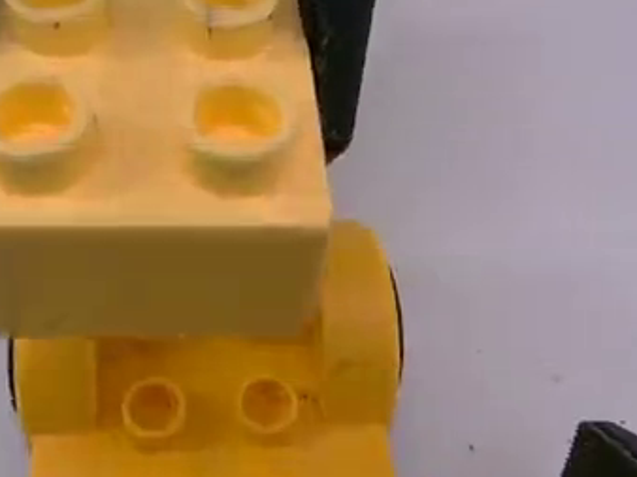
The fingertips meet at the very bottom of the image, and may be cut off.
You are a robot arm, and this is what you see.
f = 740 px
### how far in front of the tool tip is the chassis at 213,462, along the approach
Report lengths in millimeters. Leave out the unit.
6

